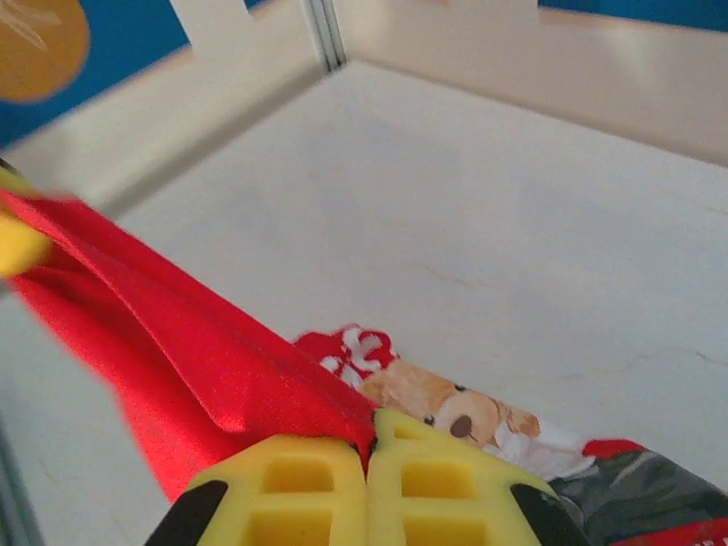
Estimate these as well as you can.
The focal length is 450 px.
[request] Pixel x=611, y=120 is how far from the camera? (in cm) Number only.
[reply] 53.1
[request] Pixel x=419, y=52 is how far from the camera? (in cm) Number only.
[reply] 68.2
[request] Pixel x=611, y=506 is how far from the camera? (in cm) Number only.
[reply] 25.9
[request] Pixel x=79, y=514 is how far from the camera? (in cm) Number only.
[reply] 37.7
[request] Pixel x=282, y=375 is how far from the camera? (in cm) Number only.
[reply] 8.2
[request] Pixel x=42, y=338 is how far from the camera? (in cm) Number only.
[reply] 51.7
